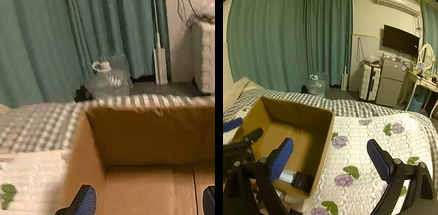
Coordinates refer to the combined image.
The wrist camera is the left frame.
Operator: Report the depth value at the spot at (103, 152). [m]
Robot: approx. 0.248 metres
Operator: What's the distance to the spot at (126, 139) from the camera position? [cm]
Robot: approx. 22.9 centimetres
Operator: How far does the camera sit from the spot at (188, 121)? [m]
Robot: approx. 0.203 metres
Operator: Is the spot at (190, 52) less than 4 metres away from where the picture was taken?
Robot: yes
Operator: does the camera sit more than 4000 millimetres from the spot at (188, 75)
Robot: no
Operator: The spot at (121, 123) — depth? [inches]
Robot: approx. 8.4 inches
